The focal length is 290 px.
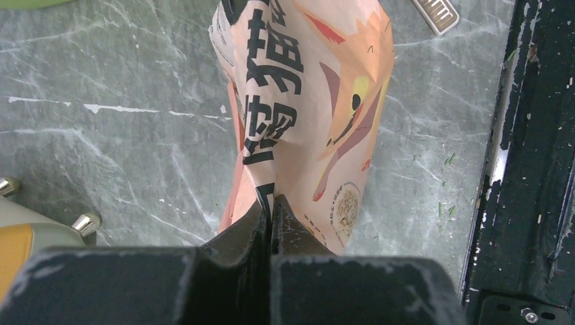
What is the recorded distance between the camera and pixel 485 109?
0.846ft

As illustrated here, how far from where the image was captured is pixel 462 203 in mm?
271

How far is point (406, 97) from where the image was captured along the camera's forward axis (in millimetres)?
270

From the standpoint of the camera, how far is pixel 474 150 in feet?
0.866

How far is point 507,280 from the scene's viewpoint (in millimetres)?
269

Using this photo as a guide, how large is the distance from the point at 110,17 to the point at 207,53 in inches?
4.91

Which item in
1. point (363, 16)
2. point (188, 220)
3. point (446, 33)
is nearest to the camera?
point (363, 16)

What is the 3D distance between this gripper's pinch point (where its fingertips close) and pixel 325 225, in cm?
6.5

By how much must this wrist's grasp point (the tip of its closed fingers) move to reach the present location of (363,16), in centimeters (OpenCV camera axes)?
(4.9, -10.1, 1.6)

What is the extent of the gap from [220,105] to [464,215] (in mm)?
263

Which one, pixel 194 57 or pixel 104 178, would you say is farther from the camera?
pixel 104 178

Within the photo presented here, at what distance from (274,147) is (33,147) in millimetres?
395

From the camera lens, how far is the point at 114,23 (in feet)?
1.057

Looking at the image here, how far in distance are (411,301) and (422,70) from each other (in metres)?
0.277

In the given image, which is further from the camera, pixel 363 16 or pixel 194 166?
pixel 194 166

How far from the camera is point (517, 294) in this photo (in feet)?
0.862

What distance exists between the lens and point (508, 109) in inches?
9.98

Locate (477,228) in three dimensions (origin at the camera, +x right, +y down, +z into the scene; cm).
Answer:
(17.8, 6.0, 27.1)

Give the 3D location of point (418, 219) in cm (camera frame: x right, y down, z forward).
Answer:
(12.7, 5.3, 28.1)

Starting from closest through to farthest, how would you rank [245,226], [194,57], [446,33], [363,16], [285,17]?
[245,226] → [285,17] → [363,16] → [446,33] → [194,57]

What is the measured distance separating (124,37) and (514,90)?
392 millimetres

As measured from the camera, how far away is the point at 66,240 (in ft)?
0.976

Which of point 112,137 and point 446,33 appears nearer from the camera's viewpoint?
point 446,33

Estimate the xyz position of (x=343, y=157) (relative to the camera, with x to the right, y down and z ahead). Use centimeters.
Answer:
(3.8, -0.5, 19.4)

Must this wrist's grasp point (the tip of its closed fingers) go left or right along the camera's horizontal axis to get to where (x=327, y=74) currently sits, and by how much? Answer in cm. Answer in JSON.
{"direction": "right", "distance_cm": 2.6}

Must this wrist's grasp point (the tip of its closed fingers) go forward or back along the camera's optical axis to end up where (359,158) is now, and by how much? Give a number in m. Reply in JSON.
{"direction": "forward", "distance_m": 0.067}
